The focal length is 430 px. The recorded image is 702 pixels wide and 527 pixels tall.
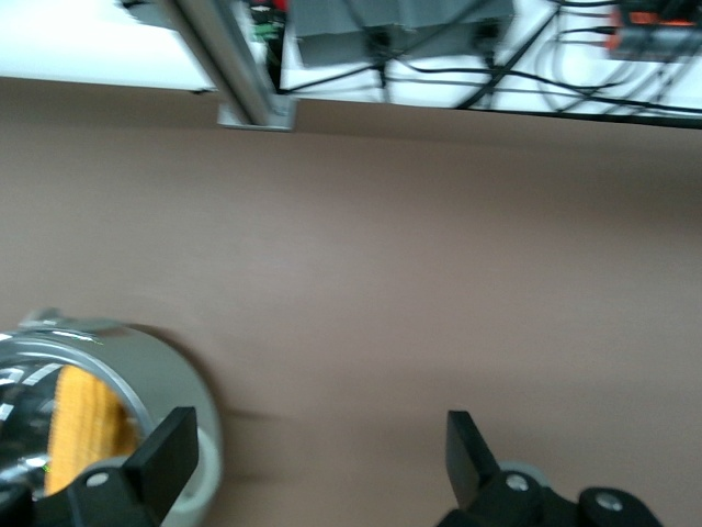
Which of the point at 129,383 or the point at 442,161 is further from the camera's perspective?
the point at 442,161

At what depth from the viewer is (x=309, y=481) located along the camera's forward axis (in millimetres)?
442

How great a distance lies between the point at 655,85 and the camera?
473mm

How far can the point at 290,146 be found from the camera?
0.484 metres

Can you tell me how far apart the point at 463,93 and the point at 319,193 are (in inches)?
7.88

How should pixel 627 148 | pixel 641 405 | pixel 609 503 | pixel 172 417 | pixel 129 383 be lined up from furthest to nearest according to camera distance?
1. pixel 627 148
2. pixel 641 405
3. pixel 129 383
4. pixel 172 417
5. pixel 609 503

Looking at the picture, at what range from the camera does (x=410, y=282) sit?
1.512ft

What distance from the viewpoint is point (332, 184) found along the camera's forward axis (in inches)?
18.75

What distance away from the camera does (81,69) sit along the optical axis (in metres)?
0.504

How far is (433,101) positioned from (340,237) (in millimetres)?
189

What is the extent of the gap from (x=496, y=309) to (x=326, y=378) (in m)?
0.196

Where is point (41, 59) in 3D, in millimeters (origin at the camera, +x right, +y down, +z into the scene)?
(-377, -247, 507)

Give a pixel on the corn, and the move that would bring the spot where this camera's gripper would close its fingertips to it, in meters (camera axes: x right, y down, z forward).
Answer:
[81, 422], offset (-0.204, 0.064, 0.167)

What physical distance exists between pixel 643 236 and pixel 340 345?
34.8cm

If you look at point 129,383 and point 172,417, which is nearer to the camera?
point 172,417

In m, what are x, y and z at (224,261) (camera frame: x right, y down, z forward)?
(-0.144, -0.004, 0.472)

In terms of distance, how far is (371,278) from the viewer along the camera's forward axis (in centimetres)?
46.3

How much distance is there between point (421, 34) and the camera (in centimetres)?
45.6
